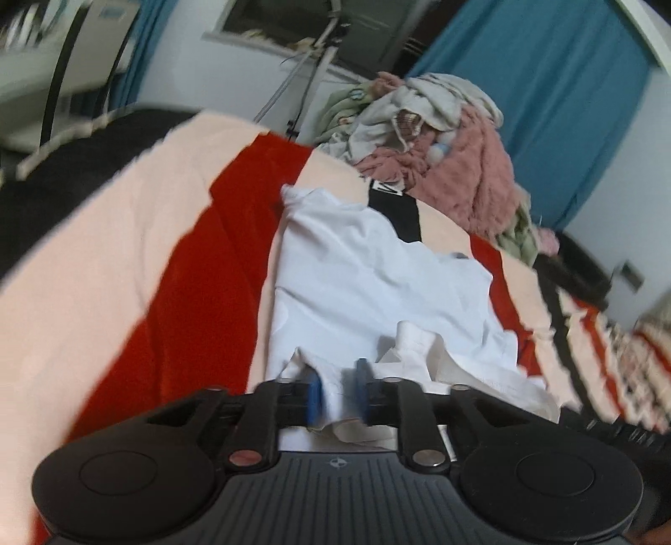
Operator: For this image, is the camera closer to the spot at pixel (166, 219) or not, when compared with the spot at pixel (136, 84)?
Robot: yep
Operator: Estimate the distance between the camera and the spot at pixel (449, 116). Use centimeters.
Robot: 92.2 cm
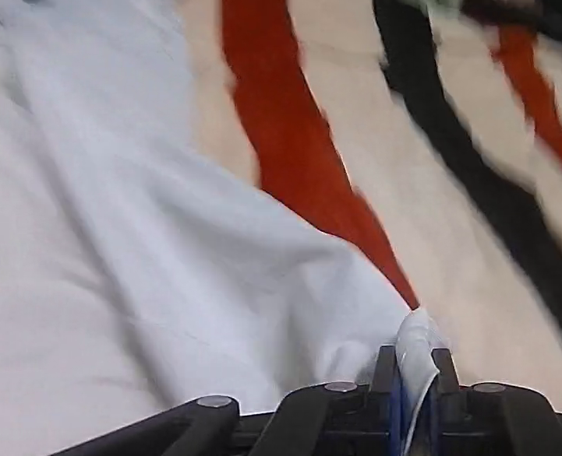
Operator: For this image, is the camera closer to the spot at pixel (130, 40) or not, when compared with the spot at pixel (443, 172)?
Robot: yep
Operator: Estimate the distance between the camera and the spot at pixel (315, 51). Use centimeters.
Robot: 53.6 cm
